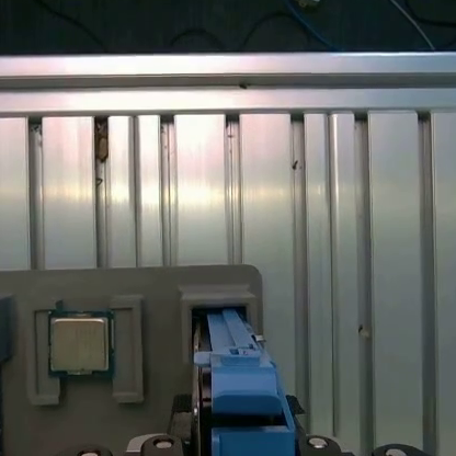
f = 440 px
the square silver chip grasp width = 1.3 inches
